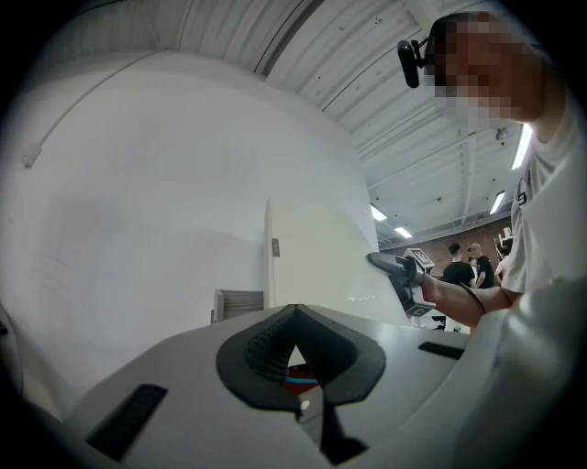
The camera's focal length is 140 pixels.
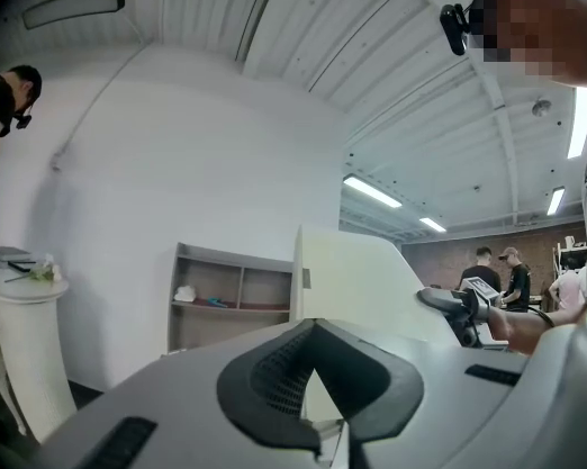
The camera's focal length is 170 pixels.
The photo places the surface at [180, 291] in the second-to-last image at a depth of 0.277 meters.
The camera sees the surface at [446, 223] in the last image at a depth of 3.918 meters.
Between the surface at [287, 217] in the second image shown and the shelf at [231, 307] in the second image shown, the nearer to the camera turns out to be the shelf at [231, 307] in the second image shown.
